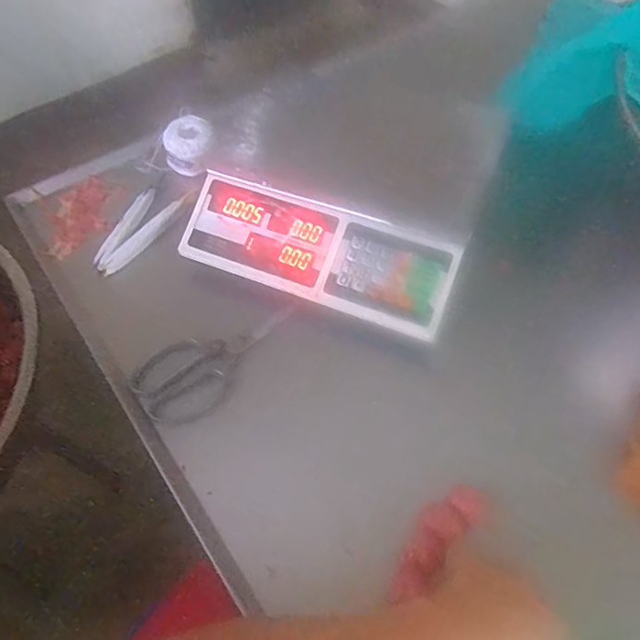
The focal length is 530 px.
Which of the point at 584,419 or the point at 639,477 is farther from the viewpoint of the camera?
the point at 584,419

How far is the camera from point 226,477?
0.52 m

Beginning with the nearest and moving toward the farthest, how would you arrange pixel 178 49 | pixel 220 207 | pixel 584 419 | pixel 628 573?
pixel 628 573, pixel 220 207, pixel 584 419, pixel 178 49

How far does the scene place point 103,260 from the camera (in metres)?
0.65

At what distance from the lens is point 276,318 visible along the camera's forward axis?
59.7cm

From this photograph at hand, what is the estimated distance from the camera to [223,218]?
0.62 m

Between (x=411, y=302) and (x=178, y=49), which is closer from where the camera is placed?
(x=411, y=302)

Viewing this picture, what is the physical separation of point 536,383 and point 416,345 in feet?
1.16

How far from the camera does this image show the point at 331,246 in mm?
604

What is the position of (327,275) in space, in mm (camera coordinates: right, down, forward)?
(8, -51, 598)

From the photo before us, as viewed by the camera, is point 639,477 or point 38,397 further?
point 38,397

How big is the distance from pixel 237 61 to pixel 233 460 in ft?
5.77

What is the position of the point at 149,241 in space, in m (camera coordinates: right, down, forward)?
(-0.220, -0.102, 0.679)

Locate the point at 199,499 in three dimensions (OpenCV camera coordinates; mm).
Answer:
(-117, 174, 507)

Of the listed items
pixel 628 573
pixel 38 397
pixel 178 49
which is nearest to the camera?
pixel 628 573

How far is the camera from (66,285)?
0.64 metres

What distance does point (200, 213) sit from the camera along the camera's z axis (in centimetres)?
62.9

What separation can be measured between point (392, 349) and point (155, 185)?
402 mm

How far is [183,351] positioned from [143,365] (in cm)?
4.6

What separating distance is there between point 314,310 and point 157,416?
0.20 meters

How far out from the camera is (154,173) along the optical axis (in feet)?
2.39

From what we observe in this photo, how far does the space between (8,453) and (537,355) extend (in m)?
0.76

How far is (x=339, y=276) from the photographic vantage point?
59.6 cm
